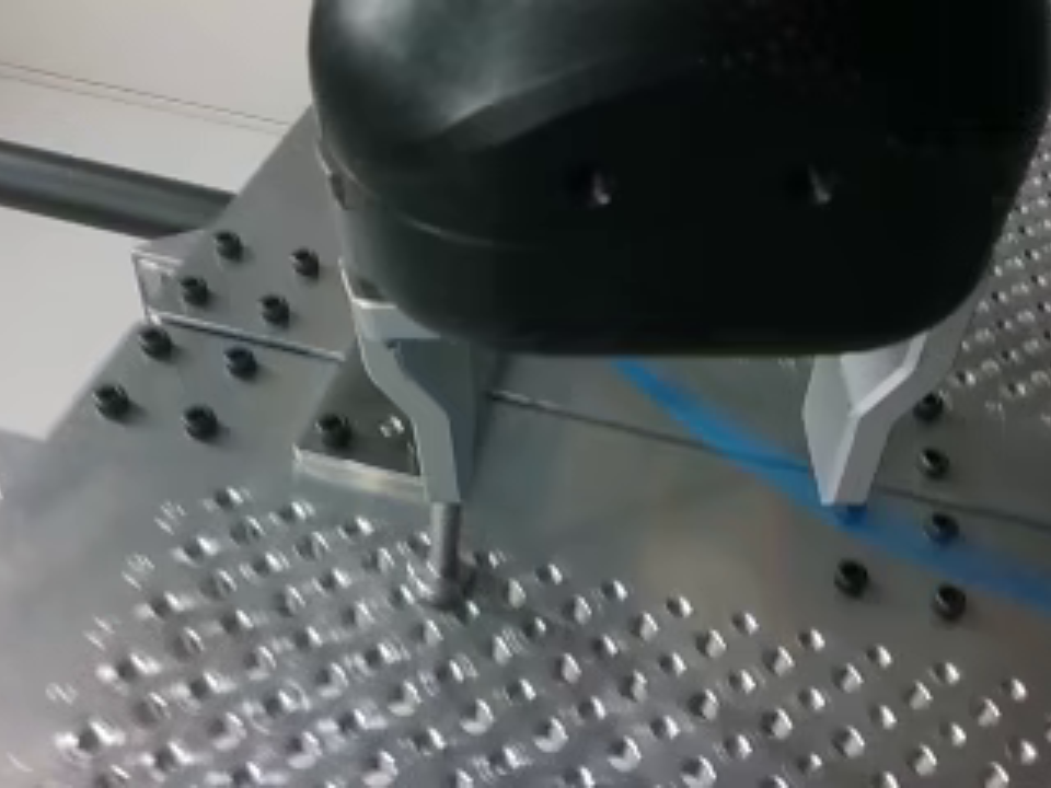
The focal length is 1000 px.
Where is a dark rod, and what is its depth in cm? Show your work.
Pixel: (73, 188)
Opposite edges: (33, 213), (47, 152)
Apparent size = sqrt((47 - 33)**2 + (213 - 152)**2) = 63 px
Real size ~ 2.9 cm
Distance from the camera = focal length * real size / apparent size = 1000 * 2.9 / 63 = 46.0 cm
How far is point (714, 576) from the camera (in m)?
0.310
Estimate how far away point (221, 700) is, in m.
0.262
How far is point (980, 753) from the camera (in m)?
0.279
